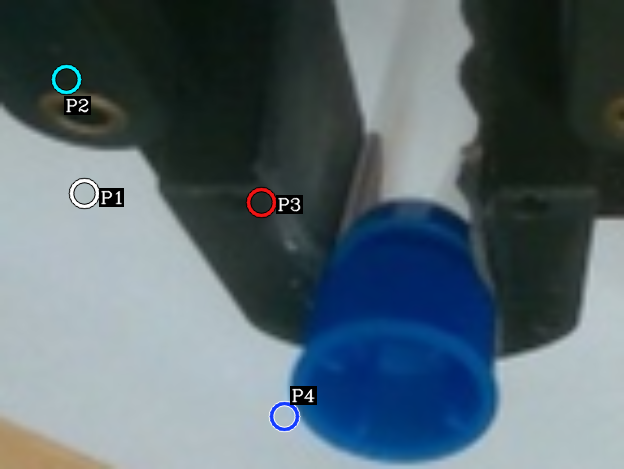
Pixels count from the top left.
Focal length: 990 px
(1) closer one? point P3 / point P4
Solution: I'd say point P3.
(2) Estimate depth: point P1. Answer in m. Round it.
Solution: Maybe 0.36 m.
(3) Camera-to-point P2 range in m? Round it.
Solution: About 0.07 m.
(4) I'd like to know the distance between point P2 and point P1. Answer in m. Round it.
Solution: roughly 0.30 m
